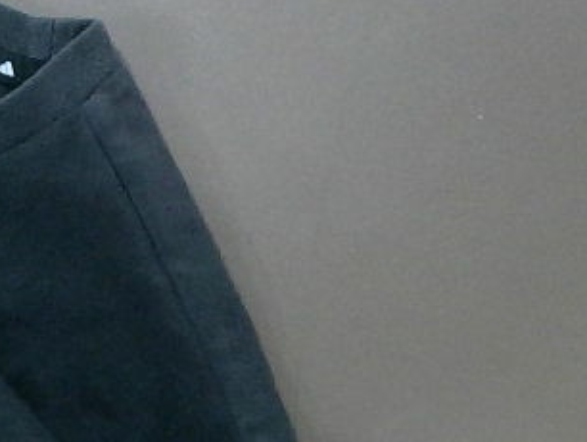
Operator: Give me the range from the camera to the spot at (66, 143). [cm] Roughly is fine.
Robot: 26 cm
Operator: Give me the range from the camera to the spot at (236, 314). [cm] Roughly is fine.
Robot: 26 cm
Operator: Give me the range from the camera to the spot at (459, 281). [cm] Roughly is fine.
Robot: 26 cm
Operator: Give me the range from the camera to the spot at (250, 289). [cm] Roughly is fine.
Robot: 26 cm
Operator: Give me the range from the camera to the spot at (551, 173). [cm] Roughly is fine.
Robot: 26 cm
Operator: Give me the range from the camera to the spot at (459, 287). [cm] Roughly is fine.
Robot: 26 cm
